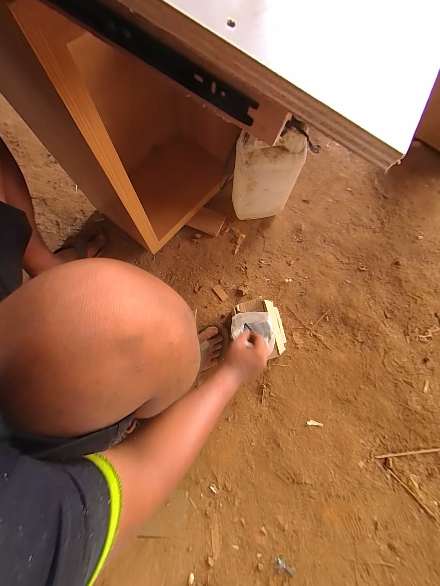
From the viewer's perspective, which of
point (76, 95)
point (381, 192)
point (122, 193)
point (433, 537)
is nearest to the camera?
point (76, 95)

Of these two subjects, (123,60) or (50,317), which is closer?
(50,317)

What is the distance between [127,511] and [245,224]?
76.5cm

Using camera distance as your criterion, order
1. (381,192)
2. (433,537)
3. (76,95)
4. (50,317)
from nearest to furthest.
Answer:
(50,317) → (76,95) → (433,537) → (381,192)

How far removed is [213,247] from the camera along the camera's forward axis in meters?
0.753

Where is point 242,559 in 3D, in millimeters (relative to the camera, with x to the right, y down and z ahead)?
(57, 688, 537)

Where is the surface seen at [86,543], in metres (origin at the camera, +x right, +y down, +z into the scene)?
(-0.103, 0.193, 0.161)

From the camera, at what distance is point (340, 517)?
560mm

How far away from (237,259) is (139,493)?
2.095 ft

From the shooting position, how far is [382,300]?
73.1cm

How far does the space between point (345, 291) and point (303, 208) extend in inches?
13.90

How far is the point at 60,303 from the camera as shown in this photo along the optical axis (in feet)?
0.483

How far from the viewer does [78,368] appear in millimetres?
146

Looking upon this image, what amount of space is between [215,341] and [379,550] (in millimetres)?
683

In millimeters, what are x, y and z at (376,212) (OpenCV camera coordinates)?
(617, -318, 820)

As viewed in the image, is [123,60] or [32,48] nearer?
[32,48]

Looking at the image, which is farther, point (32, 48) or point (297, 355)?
point (297, 355)

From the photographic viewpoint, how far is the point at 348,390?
65.2cm

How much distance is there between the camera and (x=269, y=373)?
662mm

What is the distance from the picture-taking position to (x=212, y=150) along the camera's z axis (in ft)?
2.560

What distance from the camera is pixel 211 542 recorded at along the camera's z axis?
1.798 feet

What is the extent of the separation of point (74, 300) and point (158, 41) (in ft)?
0.753

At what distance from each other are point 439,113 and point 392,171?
239mm
